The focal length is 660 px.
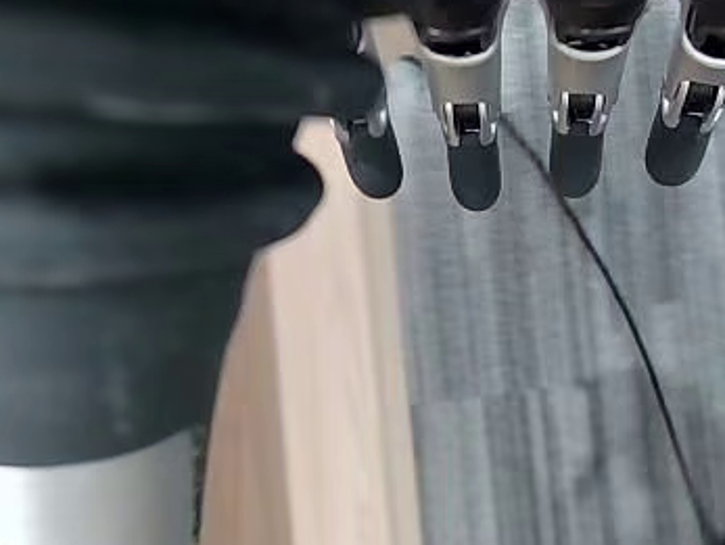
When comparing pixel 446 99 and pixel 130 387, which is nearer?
pixel 130 387

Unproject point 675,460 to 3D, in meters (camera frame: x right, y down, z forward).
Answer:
(0.284, 0.171, 0.561)

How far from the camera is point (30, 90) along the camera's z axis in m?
0.048

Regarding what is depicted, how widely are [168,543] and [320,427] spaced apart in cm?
57.8

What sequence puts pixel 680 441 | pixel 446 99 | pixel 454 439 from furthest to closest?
1. pixel 454 439
2. pixel 680 441
3. pixel 446 99

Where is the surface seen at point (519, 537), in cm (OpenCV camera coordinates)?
(15.2, 26.0, 61.5)

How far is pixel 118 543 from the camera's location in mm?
70

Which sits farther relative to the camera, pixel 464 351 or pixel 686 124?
pixel 464 351

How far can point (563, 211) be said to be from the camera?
0.631m

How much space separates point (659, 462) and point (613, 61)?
52.3 centimetres

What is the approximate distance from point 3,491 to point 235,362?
0.635 m

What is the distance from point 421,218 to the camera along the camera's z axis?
69.7 cm

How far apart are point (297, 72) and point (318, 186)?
12 mm

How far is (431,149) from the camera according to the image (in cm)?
70.0

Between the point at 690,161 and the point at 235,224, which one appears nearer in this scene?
the point at 235,224

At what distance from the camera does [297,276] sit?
2.193 ft

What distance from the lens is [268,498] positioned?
65.7cm

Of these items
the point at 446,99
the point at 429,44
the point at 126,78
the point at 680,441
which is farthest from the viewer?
the point at 680,441

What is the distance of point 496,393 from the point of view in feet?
2.102

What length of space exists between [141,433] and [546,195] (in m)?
0.615

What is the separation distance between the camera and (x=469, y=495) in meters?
0.642

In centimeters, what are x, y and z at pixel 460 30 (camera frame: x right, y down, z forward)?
(2.0, -4.7, 13.5)

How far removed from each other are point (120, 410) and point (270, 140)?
0.093 ft
